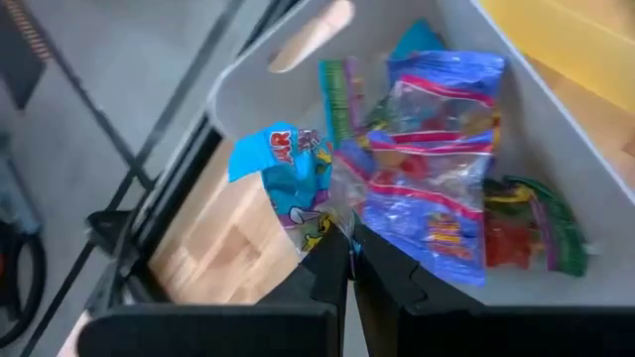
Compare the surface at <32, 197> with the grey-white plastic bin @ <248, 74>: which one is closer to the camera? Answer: Closer: the grey-white plastic bin @ <248, 74>
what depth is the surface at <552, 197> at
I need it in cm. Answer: Depth: 16.4 centimeters.
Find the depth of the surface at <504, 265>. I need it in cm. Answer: 18.1 centimeters or so.
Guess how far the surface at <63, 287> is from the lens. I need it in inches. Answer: About 73.2 inches from the camera.
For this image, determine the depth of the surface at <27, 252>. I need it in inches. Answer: Looks like 79.1 inches.
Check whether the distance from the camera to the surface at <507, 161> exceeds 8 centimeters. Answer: yep
